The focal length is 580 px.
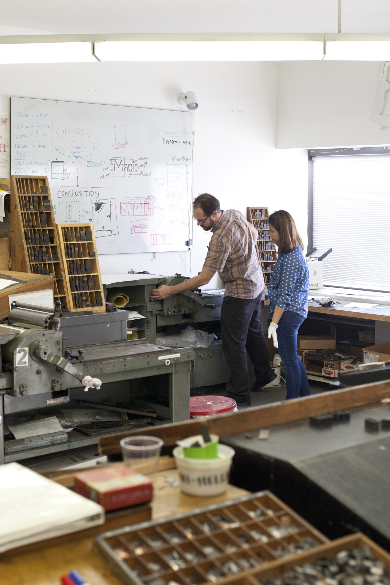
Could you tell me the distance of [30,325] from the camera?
7.98 feet

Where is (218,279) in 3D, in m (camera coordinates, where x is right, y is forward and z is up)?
(0.23, 5.51, 0.13)

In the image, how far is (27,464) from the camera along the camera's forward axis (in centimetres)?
283

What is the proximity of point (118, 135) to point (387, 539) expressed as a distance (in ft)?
13.5

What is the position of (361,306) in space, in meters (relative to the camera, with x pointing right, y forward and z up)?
(1.37, 4.77, -0.11)

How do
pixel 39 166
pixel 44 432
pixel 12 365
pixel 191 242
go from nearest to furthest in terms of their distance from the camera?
pixel 12 365
pixel 44 432
pixel 39 166
pixel 191 242

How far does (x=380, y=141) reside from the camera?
4.99 meters

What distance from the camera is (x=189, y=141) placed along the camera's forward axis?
16.7 feet

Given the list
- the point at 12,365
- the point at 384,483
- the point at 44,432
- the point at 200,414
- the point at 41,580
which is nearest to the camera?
the point at 41,580

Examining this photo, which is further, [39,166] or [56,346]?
[39,166]

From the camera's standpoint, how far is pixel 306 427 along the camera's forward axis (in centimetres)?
144

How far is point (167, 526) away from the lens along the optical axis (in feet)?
3.45

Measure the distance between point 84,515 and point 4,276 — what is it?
221cm

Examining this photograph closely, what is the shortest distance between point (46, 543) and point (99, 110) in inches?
157

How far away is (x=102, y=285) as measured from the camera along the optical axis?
364 centimetres

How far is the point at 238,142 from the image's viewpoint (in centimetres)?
549

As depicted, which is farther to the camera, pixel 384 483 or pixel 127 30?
pixel 127 30

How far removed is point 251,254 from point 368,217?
1690mm

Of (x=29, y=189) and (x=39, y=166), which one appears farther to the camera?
(x=39, y=166)

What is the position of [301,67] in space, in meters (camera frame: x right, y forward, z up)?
(1.02, 5.50, 2.15)

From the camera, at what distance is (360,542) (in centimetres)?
102

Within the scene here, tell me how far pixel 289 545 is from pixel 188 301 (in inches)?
138

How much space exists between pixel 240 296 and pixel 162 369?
1482 millimetres
